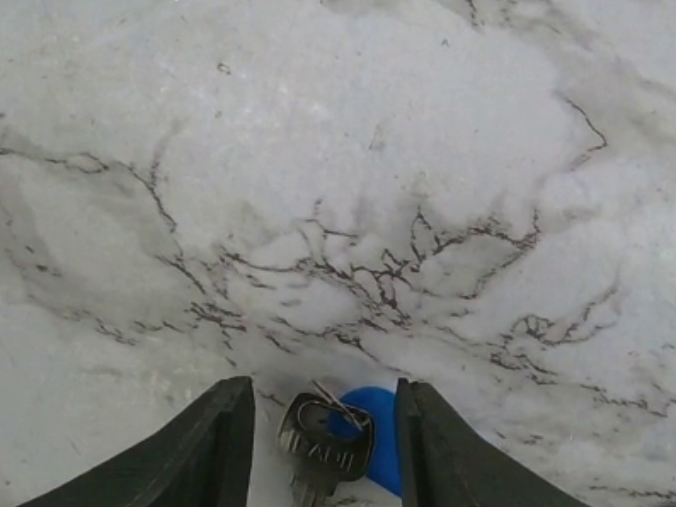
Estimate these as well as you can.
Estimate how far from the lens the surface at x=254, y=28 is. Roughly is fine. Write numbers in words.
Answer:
Seven inches.
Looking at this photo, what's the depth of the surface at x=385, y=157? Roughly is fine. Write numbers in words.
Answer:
Seven inches.
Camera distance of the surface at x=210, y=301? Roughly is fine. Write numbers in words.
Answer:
Seven inches.
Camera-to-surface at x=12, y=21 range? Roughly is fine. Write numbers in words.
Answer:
Seven inches.
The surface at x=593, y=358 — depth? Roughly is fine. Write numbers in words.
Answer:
Six inches.
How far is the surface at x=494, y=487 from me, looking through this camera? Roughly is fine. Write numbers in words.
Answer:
Three inches.
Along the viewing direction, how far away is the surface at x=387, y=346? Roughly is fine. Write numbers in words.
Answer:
Seven inches.
